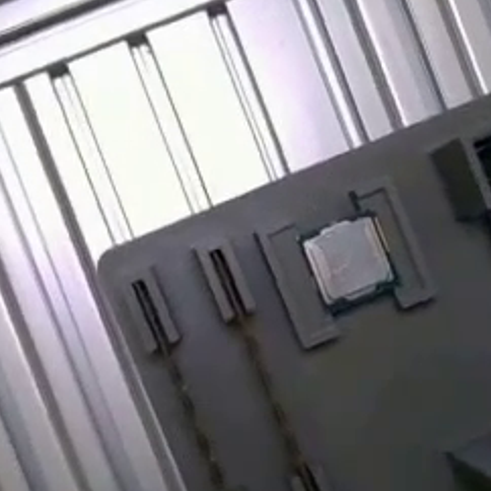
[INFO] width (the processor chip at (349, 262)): 1.3 inches
